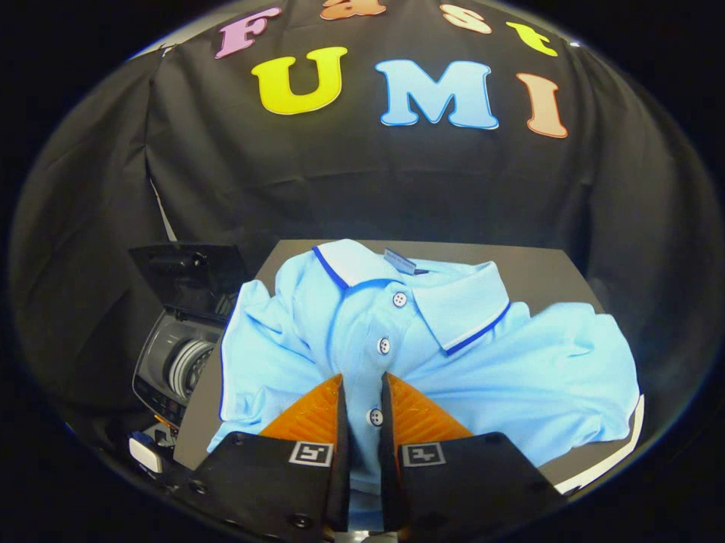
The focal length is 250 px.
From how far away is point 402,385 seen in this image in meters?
0.129

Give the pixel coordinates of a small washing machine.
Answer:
[180, 369]

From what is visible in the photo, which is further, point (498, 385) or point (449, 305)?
point (449, 305)

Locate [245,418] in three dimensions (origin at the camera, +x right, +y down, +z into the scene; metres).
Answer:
(-0.086, 0.120, 0.132)

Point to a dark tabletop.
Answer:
(538,271)

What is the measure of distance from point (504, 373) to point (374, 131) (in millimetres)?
799

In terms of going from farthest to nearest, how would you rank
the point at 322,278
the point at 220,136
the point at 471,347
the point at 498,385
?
the point at 220,136 → the point at 322,278 → the point at 471,347 → the point at 498,385

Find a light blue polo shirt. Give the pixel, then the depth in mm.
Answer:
(523, 369), 141 mm

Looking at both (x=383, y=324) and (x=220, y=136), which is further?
(x=220, y=136)

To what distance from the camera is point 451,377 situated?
15.3 cm

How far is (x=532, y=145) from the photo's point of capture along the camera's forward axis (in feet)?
1.830

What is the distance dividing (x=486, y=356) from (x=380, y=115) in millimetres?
792

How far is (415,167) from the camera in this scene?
726 millimetres

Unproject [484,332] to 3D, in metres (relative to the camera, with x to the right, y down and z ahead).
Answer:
(0.099, 0.057, 0.178)

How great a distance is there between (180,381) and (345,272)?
539 mm

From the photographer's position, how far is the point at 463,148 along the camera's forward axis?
64.6cm

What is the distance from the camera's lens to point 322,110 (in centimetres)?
63.4

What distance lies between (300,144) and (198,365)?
0.821 meters

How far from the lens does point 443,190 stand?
75.7 centimetres

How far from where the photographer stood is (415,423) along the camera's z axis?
8.9 cm
